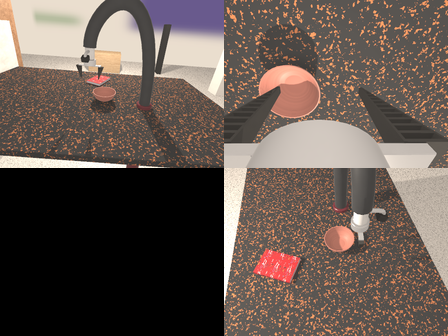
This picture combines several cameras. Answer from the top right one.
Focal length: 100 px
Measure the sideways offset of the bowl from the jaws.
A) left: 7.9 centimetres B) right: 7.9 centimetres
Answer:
A
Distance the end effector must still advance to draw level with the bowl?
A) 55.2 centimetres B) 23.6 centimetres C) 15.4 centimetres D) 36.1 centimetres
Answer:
C
